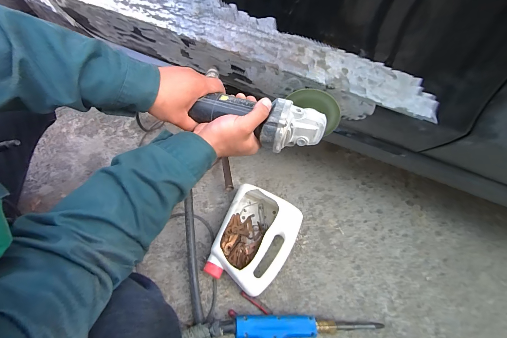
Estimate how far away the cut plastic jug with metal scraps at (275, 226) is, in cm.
62.9
